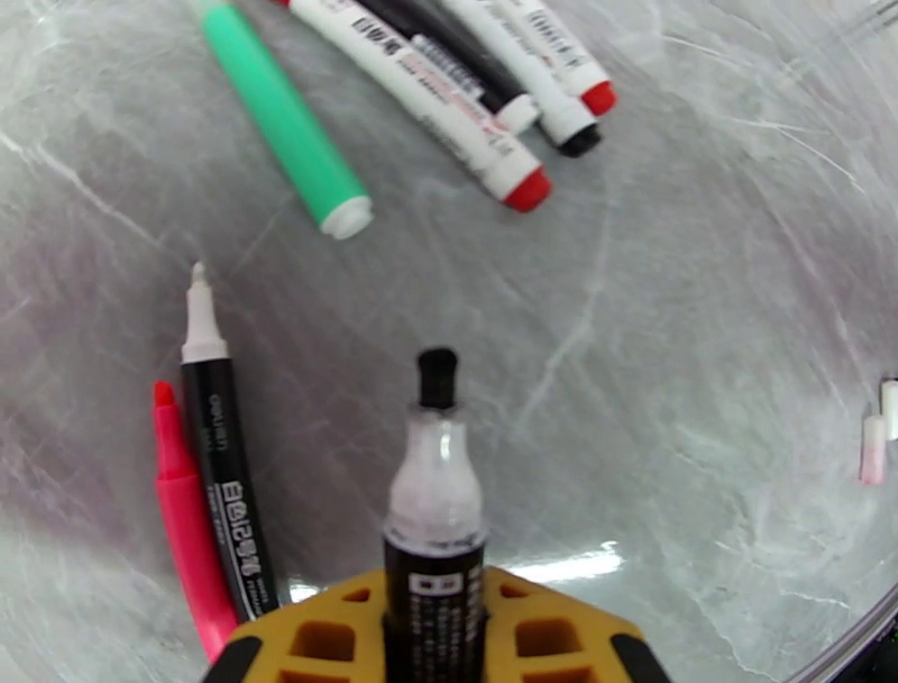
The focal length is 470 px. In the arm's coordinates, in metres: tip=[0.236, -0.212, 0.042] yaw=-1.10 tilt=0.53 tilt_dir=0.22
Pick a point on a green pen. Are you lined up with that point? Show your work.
Green pen: pixel (335, 196)
Going straight down, the gripper lands at: (426, 525)
Gap right in the image ≈ -0.026 m
Gap up in the image ≈ 0.090 m
Image right, in the arm's axes = (cos(yaw), sin(yaw)) = (cos(-1.10), sin(-1.10)) = (0.454, -0.891)
Image up, in the arm's axes = (-sin(yaw), cos(yaw)) = (0.891, 0.454)
Move = gap right × image right + gap up × image up = -0.026 × (0.454, -0.891) + 0.090 × (0.891, 0.454) = (0.068, 0.064) m
Target = tip + move = (0.236, -0.212) + (0.068, 0.064) = (0.304, -0.148) m
Length of the move = √(0.068² + 0.064²) = 0.093 m
Lined up (within 0.02 m)? 0.093 ≥ 0.02, so no
